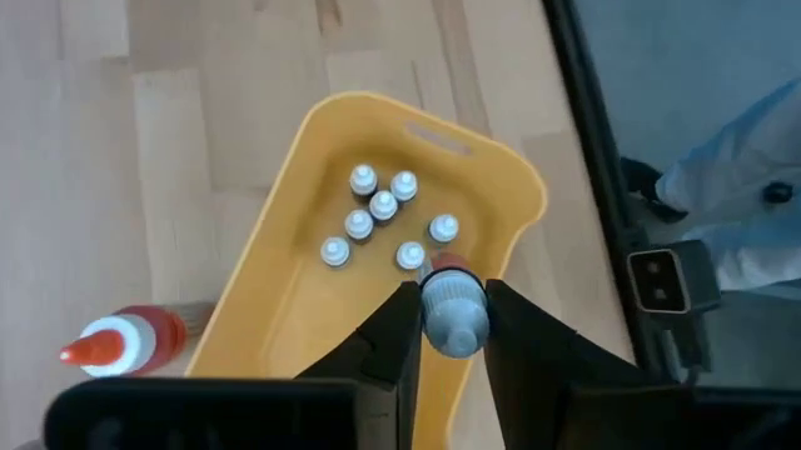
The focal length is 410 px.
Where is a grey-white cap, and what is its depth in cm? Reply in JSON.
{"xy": [454, 310], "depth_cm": 9.1}
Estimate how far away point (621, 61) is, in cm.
118.2
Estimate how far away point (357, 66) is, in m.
0.32
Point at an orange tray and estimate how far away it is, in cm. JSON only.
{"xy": [290, 280], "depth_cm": 28.0}
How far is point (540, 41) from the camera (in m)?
0.34
